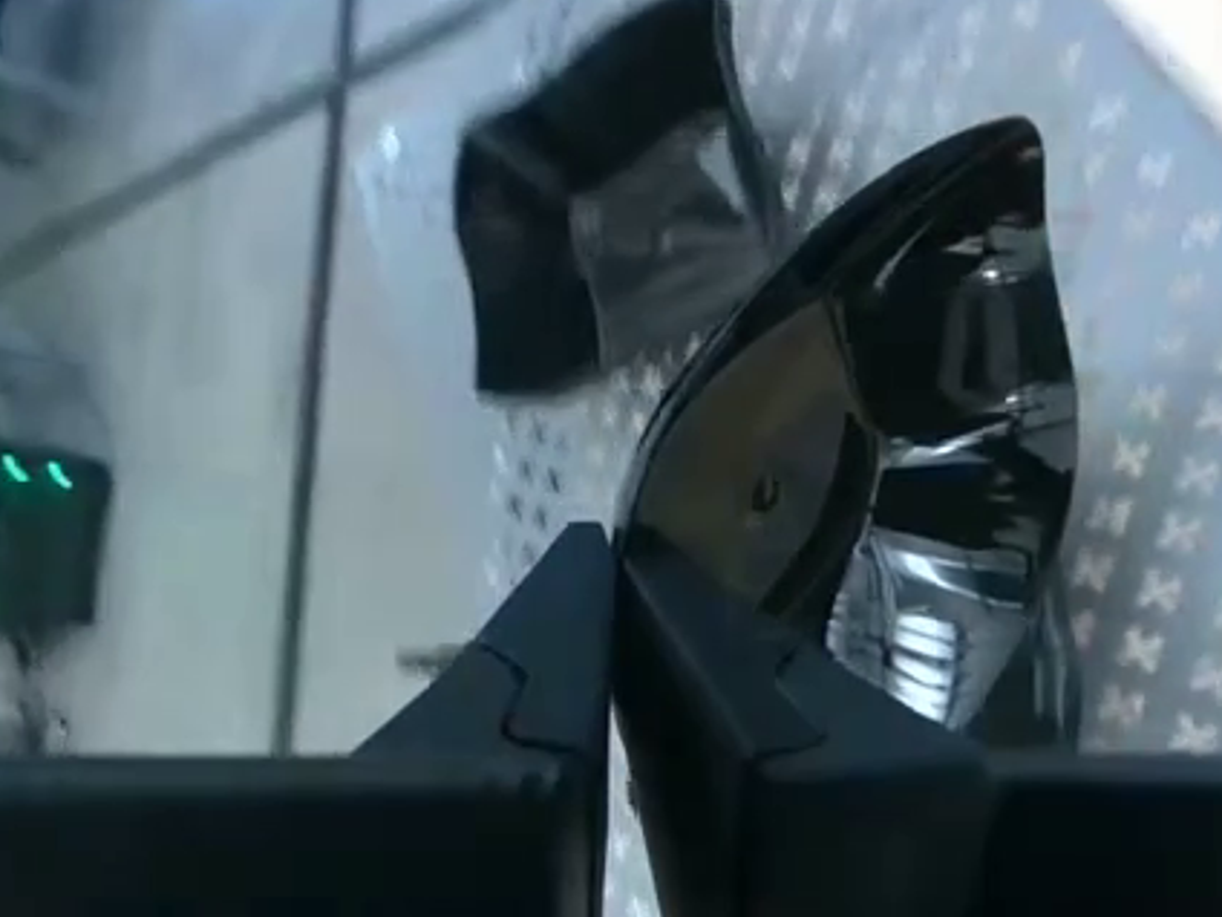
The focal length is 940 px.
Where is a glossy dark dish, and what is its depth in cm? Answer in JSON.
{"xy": [615, 194], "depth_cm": 26.3}
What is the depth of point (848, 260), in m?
0.11
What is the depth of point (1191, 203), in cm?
17.6
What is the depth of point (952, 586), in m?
0.14
